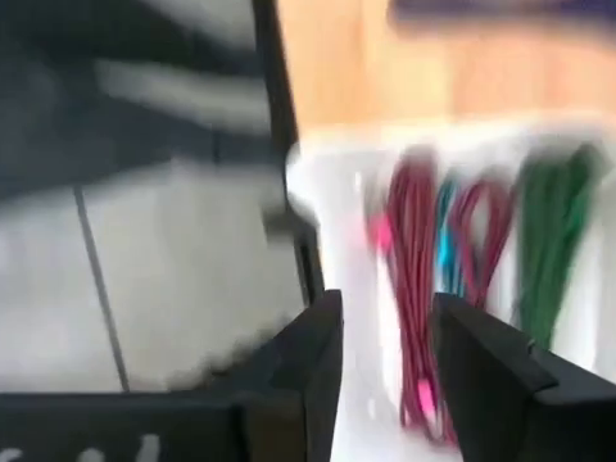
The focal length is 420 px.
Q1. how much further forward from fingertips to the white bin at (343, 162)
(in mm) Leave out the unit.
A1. 160

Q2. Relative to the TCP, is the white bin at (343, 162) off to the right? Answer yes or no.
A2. no

